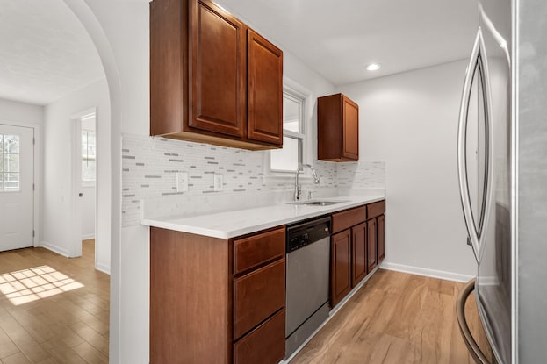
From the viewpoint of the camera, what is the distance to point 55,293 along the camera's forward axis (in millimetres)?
2860

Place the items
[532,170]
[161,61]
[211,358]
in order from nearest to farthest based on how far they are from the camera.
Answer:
[532,170], [211,358], [161,61]

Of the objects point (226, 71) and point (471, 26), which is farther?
point (471, 26)

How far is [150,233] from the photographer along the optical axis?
1.66 meters

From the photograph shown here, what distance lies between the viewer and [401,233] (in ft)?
11.7

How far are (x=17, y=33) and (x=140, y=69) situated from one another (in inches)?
74.6

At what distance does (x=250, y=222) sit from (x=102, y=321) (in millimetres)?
1701

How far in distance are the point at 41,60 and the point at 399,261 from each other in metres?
4.69

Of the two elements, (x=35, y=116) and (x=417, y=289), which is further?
(x=35, y=116)

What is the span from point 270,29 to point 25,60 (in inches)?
107

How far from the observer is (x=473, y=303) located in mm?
926

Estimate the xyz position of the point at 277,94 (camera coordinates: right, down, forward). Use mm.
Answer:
(27, -654, 2146)

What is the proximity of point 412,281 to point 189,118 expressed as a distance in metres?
2.96

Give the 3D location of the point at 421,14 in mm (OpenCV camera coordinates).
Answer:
(1194, -1349, 2306)

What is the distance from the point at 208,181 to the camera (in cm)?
204

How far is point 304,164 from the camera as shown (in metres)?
3.06

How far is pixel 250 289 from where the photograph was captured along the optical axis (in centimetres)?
139

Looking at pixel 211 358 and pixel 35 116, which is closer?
pixel 211 358

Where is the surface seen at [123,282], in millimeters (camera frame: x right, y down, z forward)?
(-797, 536, 1545)

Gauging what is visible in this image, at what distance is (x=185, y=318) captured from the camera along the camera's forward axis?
144 cm

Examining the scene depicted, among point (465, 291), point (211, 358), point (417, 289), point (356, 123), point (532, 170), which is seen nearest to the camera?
point (532, 170)

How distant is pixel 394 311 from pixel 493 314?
1.96m

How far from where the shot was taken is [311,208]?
222 centimetres
